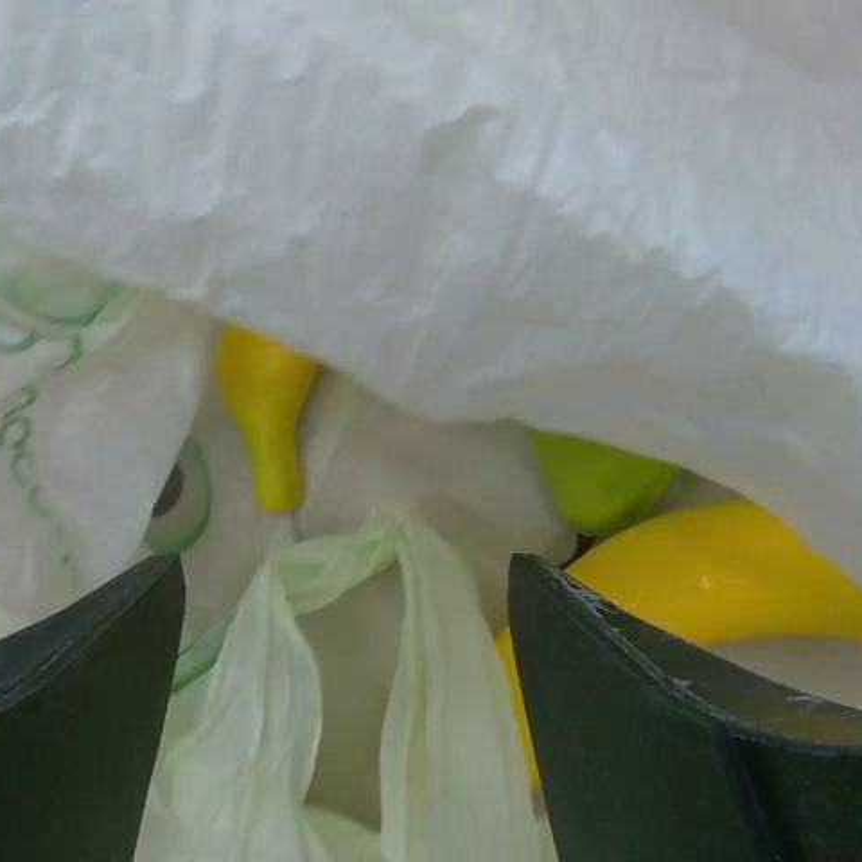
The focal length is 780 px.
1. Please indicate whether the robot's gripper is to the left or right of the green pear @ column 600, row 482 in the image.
left
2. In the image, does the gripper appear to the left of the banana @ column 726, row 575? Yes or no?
yes
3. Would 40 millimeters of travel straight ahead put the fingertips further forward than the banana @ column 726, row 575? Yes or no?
yes
